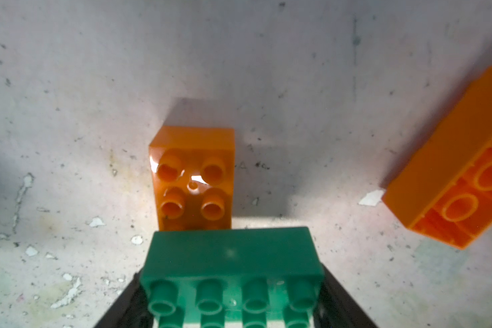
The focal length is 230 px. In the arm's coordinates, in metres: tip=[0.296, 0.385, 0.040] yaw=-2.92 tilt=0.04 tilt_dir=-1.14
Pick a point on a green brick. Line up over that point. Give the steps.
Green brick: pixel (233, 256)
Spot straight below the gripper: (228, 272)
Gap right in the image ≈ 0.001 m
Gap up in the image ≈ 0.019 m
Image right, in the arm's axes = (cos(yaw), sin(yaw)) = (cos(-2.92), sin(-2.92)) = (-0.976, -0.220)
Image up, in the arm's axes = (-sin(yaw), cos(yaw)) = (0.220, -0.976)
Move = gap right × image right + gap up × image up = 0.001 × (-0.976, -0.220) + 0.019 × (0.220, -0.976) = (0.003, -0.019) m
New position = tip + move = (0.296, 0.385) + (0.003, -0.019) = (0.299, 0.366) m
Distance to move = √(0.003² + (-0.019)²) = 0.019 m
Lined up before the move (within 0.02 m)? 0.019 < 0.02, so yes
